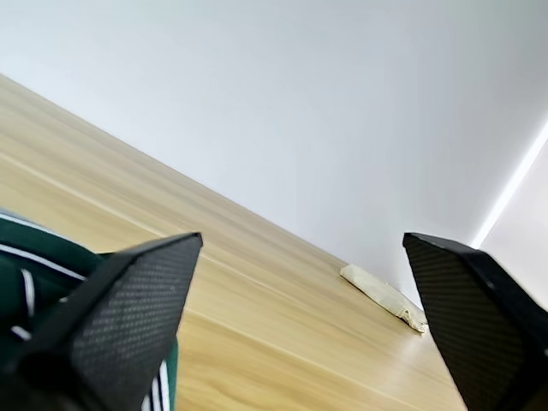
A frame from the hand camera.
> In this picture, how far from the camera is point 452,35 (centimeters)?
62.4
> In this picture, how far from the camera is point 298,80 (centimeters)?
60.7
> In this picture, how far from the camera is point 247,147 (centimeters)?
64.0
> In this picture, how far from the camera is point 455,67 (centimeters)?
64.6
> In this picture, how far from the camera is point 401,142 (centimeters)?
68.2
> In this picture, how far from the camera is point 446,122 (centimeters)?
68.3
